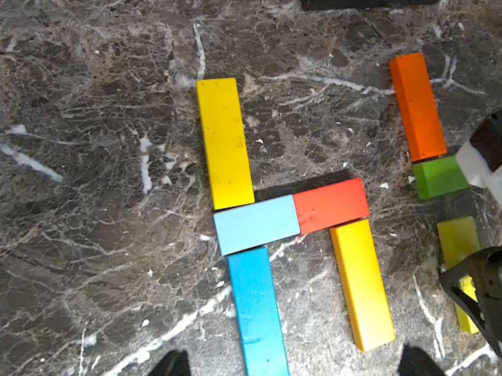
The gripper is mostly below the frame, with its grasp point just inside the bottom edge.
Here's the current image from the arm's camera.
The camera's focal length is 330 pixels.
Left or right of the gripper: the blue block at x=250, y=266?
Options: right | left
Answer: left
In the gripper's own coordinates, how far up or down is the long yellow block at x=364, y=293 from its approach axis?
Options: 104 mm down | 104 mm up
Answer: 104 mm down
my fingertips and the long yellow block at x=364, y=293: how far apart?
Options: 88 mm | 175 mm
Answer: 175 mm
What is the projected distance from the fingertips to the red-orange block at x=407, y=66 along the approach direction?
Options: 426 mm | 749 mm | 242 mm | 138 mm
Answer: 242 mm
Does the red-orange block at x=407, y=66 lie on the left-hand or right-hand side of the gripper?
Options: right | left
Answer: right
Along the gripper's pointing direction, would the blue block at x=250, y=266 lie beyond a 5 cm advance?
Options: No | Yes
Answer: Yes
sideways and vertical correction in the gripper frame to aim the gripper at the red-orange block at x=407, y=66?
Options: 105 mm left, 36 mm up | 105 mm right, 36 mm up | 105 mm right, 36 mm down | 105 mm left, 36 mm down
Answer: 105 mm right, 36 mm up
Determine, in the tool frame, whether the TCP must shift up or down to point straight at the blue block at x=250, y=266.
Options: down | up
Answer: down
